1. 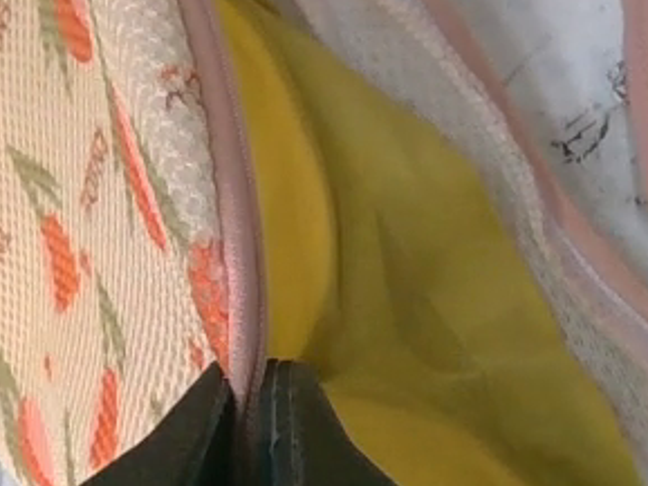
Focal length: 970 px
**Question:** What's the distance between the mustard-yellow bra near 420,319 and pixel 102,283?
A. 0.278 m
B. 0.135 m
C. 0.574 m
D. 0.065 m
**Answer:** D

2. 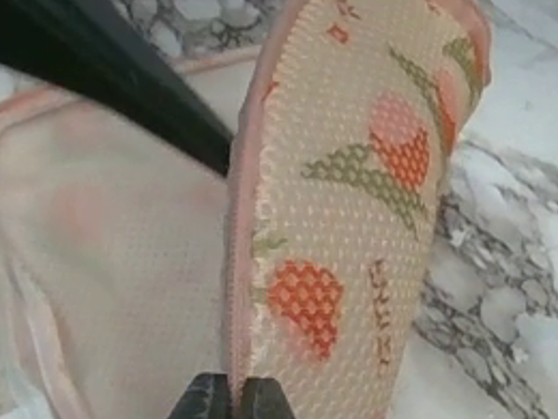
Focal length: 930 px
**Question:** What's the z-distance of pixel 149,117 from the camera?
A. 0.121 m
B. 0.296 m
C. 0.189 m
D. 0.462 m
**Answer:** C

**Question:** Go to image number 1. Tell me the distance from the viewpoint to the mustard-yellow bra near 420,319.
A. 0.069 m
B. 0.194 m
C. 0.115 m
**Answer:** B

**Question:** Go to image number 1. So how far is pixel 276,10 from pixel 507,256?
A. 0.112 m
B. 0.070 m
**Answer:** B

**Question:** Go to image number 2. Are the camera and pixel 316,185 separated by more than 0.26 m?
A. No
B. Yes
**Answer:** A

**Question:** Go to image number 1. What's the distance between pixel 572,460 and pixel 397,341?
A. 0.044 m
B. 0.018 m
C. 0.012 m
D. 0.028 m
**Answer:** A

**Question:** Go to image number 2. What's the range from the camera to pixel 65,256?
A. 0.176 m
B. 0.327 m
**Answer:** B

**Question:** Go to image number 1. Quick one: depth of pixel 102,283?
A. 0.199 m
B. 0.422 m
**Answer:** A

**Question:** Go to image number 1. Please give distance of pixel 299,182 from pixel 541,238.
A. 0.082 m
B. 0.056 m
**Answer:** B

